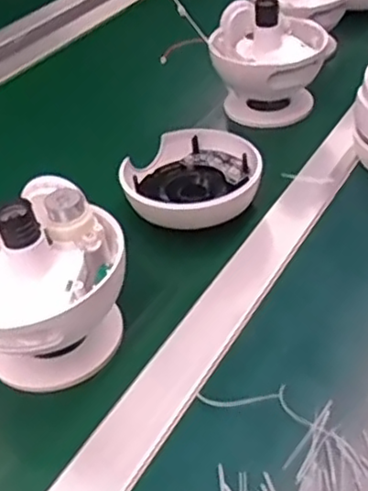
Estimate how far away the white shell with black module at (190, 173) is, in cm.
56.0
